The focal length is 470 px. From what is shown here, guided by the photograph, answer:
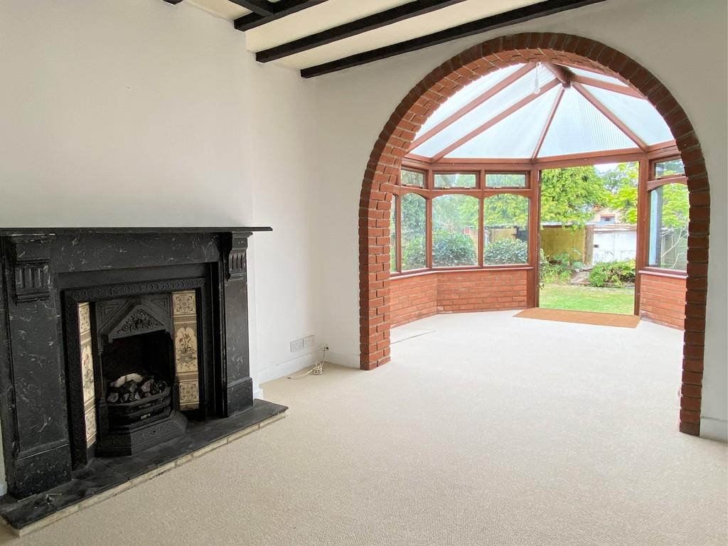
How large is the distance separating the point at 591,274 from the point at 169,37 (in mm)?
8757

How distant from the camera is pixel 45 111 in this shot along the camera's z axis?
2346 mm

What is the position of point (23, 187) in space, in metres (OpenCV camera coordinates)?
(-1.65, -0.41, 2.27)

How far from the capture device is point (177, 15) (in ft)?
9.50

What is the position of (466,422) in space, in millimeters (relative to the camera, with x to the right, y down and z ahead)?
(682, 993, 3117)

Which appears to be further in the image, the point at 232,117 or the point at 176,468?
the point at 232,117

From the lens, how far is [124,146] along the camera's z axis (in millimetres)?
2664

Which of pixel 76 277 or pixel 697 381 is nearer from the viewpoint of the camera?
pixel 76 277

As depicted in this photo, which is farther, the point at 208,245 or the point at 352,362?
the point at 352,362

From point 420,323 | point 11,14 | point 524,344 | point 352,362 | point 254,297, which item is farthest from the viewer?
point 420,323

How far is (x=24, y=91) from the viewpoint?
2.27 metres

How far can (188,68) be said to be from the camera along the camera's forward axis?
9.75 ft

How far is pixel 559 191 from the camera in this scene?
8867 millimetres

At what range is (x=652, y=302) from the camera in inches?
257

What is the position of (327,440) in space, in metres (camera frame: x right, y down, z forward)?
(-0.22, 1.03, 2.88)

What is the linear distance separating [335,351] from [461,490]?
2.34 m

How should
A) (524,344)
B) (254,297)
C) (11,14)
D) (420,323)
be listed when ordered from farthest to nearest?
(420,323)
(524,344)
(254,297)
(11,14)

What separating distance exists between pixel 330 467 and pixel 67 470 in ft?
4.28

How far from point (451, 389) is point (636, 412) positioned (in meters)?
1.30

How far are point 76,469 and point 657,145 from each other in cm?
733

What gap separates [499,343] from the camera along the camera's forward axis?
5281mm

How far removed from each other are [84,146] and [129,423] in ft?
5.01

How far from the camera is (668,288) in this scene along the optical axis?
621cm
